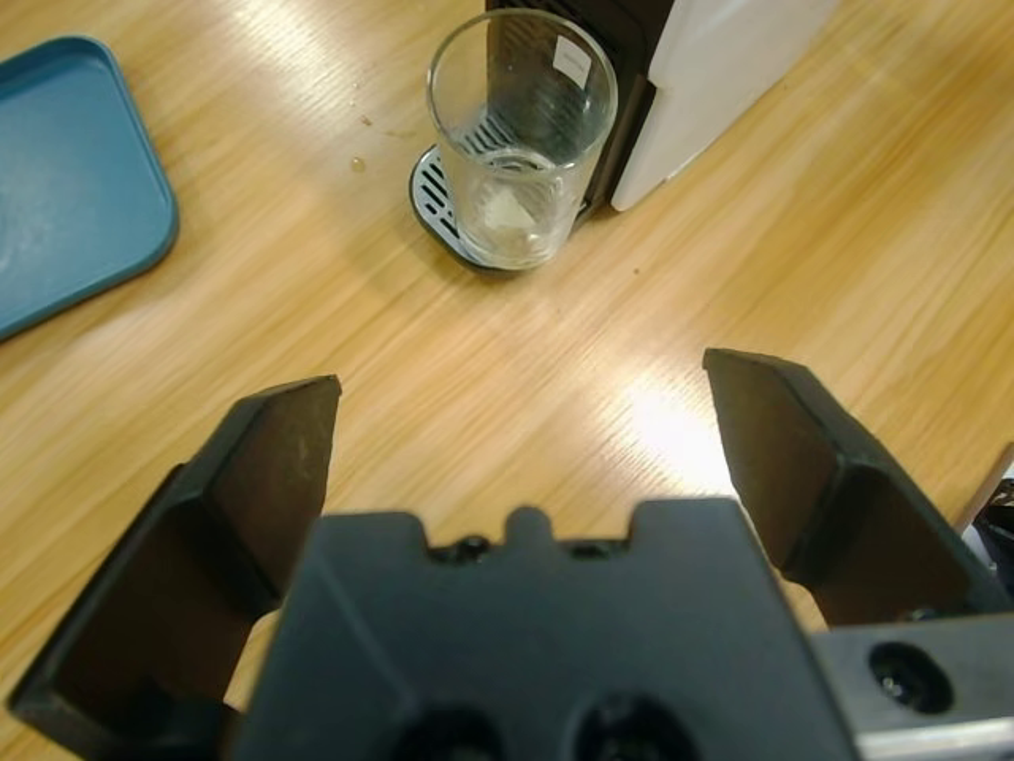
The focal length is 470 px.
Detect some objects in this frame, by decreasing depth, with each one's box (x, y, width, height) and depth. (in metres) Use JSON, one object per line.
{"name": "blue tray", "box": [0, 36, 177, 303], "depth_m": 0.264}
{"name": "clear glass cup", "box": [428, 10, 190, 260], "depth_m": 0.227}
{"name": "black and white coffee machine", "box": [410, 0, 430, 249], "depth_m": 0.186}

